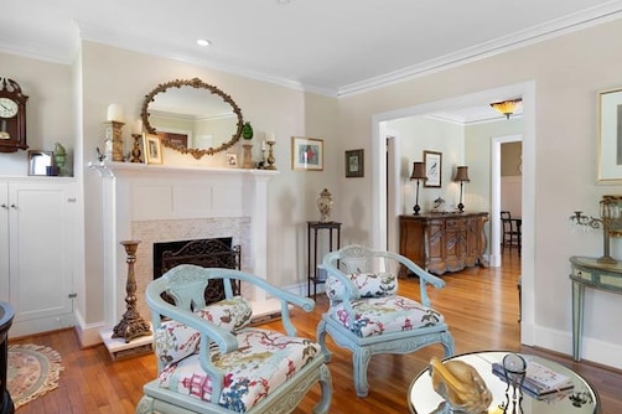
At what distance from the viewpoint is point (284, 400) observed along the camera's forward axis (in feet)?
5.62

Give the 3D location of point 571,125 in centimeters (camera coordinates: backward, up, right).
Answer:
(-279, 61, 197)

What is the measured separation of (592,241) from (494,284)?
2.48 metres

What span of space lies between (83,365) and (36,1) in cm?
257

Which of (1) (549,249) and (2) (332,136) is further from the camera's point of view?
(2) (332,136)

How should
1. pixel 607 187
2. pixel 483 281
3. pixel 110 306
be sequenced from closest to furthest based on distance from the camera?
1. pixel 607 187
2. pixel 110 306
3. pixel 483 281

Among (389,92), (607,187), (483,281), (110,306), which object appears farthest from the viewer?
(483,281)

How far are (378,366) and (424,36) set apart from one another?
266 centimetres

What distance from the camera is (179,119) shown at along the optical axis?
11.4 ft

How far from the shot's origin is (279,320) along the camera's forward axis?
3.74 metres

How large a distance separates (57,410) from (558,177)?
12.2 feet

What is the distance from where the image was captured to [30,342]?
3.15 metres

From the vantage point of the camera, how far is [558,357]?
284 cm

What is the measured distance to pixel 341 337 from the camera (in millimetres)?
2463

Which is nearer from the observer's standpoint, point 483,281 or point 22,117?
point 22,117

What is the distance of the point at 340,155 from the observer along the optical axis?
189 inches

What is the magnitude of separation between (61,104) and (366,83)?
3138 millimetres

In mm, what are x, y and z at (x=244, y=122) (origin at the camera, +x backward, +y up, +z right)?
(-3951, 900, -699)

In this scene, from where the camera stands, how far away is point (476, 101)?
11.1 ft

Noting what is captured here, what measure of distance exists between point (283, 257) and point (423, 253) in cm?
212

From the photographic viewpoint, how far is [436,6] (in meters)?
2.60

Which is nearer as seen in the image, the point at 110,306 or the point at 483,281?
the point at 110,306

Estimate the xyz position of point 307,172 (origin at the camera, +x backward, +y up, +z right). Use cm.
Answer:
(-452, 42, -4)
